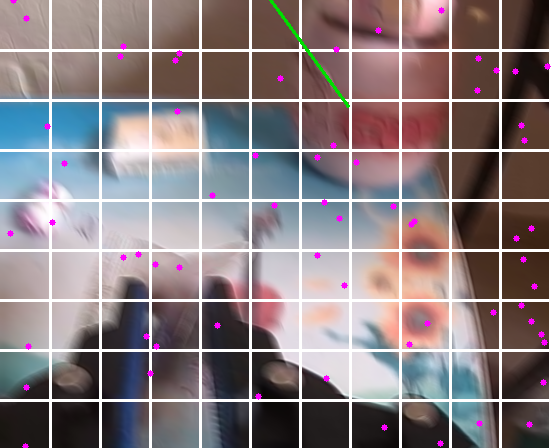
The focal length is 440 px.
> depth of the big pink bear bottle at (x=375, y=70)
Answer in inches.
It's 9 inches away.
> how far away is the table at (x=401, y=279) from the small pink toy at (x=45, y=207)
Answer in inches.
The distance is about 8 inches.
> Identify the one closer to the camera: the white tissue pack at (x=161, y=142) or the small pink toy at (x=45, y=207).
That's the small pink toy.
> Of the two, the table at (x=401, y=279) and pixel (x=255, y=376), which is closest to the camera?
Pixel (x=255, y=376) is nearer.
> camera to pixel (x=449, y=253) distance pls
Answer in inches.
Maybe 10 inches.
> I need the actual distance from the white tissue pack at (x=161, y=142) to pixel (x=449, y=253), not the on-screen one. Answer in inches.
Around 8 inches.
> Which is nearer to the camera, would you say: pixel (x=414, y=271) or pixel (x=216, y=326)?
That's pixel (x=216, y=326).
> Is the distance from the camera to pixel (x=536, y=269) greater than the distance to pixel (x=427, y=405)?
Yes
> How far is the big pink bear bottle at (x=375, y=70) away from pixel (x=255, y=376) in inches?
It's about 7 inches.
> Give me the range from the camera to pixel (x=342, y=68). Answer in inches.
About 9 inches from the camera.
